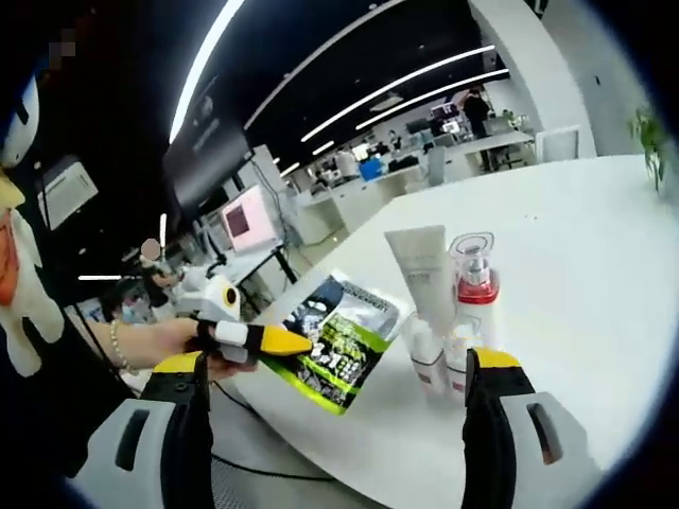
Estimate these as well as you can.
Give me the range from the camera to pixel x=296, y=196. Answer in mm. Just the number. 4046
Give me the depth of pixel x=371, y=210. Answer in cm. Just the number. 290.4
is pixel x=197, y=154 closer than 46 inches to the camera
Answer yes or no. Yes
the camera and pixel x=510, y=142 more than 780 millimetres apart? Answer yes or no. Yes
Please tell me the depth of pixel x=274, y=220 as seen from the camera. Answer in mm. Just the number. 807
